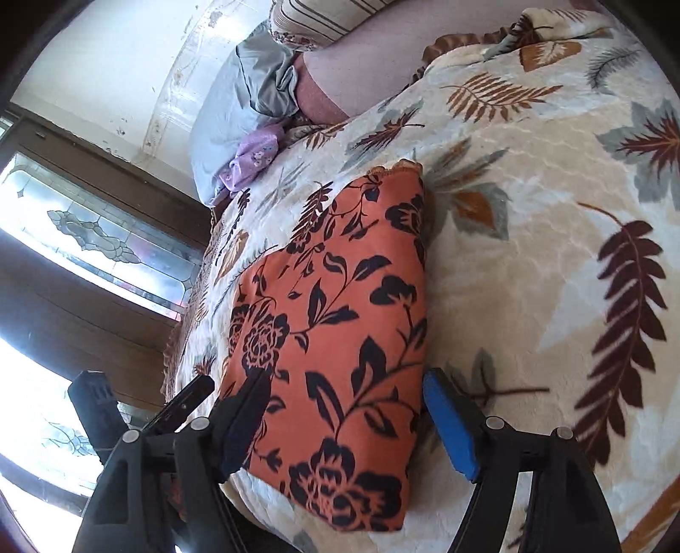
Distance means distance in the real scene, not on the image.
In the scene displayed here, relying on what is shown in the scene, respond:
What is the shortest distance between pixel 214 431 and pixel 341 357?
0.304 ft

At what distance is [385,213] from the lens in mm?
179

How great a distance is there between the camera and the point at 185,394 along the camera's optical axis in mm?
190

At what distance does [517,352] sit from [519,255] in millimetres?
65

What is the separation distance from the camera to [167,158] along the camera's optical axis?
942 mm

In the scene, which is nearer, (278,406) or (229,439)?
(229,439)

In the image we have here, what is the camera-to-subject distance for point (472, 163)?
200mm

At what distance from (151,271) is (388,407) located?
3.897 ft

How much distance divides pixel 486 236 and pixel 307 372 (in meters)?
0.159

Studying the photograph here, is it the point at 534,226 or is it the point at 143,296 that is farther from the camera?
the point at 143,296

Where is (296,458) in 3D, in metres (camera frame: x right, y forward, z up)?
(-0.031, 0.145, -0.105)

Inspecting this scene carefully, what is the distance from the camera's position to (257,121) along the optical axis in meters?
0.526

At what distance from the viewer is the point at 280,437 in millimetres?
164

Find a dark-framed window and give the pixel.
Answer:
(106, 238)

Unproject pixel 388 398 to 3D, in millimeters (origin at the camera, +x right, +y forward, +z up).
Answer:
(23, 127, -52)

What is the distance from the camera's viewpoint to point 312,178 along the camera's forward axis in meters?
0.451

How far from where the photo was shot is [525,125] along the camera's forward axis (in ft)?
0.544

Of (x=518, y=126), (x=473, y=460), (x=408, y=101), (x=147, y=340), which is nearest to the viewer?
(x=473, y=460)
